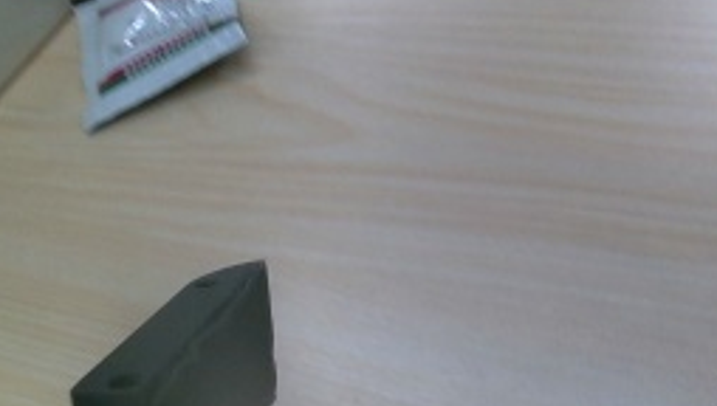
How far is point (715, 26) from me, looking through this camera? Reply in plain English.

Its depth is about 0.200 meters.

Point (278, 274) vs point (173, 365): is the first one nearer the camera? True or false?

False.

From point (613, 52), how far is point (715, 26)? Reply in plain English.

Straight line: 0.036 meters.

